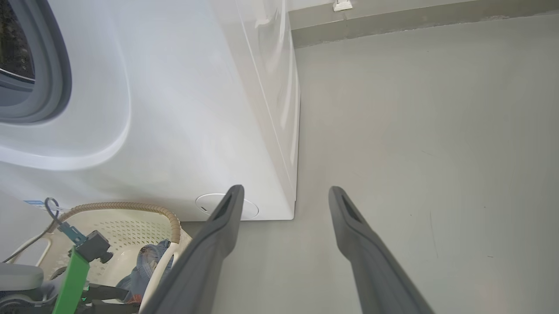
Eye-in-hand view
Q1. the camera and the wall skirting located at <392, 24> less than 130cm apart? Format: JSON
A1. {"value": true}

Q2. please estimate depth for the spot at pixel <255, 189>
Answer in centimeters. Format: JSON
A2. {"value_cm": 27.9}

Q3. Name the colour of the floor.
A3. Grey

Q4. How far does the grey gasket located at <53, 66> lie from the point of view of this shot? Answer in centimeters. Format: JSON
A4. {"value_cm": 18.3}

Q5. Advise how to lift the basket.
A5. Grip its rim and keep it level

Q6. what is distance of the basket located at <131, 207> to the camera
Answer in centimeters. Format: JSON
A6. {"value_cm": 31.1}

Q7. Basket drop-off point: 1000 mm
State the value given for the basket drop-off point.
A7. 1000 mm

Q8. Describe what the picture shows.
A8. A two-fingered gripper is held above a grey floor beside a white front-loading washing machine, with a light-coloured basket holding some fabric at the lower left.

